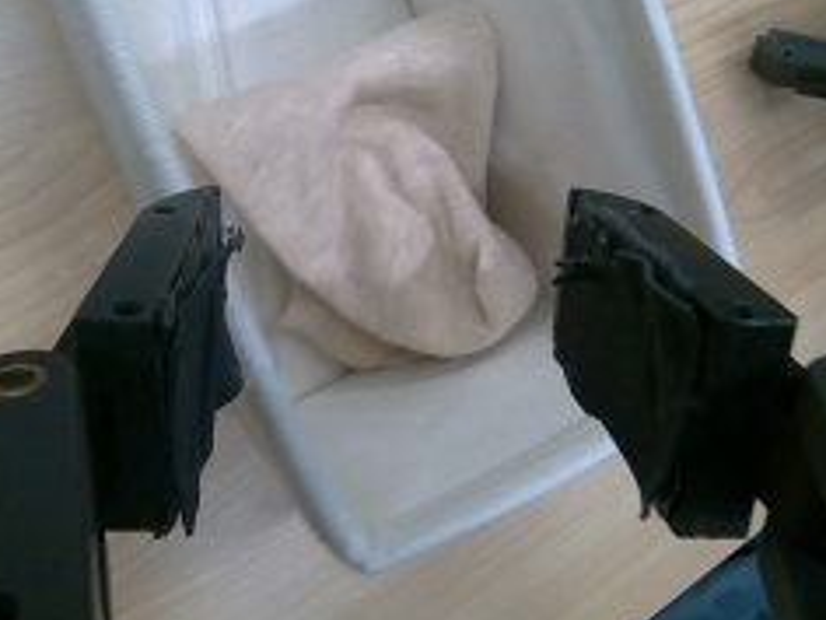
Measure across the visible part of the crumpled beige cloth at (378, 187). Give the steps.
Physical size ≈ 8.3 cm
Edges: (328, 65), (447, 356)
Size in the image = √((447 − 328)² + (356 − 65)²) = 314 px
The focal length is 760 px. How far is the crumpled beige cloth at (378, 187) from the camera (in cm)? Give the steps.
Depth = focal length × physical size / size in the image = 760 × 8.3 / 314 = 20.1 cm
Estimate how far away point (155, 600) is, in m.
0.23
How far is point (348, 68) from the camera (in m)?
0.19
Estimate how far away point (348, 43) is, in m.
0.23
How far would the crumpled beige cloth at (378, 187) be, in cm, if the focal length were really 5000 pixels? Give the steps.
Depth = focal length × physical size / size in the image = 5000 × 8.3 / 314 = 132.2 cm
